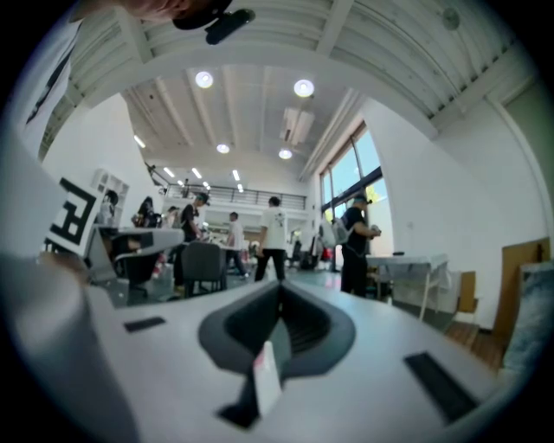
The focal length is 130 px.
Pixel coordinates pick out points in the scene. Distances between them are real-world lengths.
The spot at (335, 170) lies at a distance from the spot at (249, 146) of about 4.52 meters.
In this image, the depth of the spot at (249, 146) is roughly 6.27 meters.
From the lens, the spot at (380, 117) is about 2.06 meters away.
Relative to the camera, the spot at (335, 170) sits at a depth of 4.71 meters.
